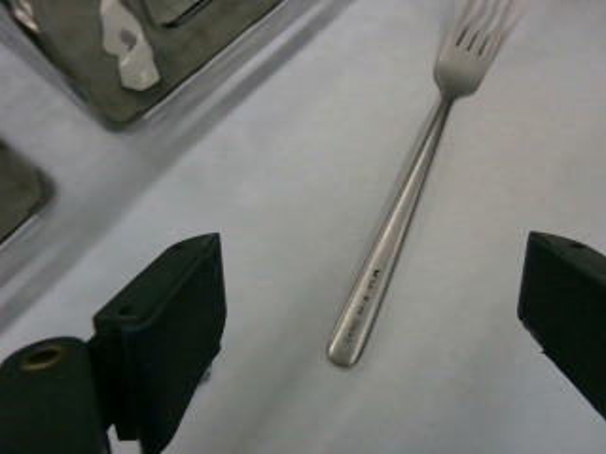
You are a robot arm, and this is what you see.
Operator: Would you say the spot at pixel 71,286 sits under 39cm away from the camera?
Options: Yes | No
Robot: Yes
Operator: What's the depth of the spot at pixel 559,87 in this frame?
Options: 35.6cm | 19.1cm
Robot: 19.1cm
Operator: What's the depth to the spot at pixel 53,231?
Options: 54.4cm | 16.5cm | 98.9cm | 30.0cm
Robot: 16.5cm
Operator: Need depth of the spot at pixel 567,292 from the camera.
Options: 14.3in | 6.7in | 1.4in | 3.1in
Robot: 3.1in
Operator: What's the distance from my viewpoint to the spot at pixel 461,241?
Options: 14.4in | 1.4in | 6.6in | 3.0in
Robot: 6.6in
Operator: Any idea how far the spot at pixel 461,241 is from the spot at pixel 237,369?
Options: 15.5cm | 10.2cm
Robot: 10.2cm
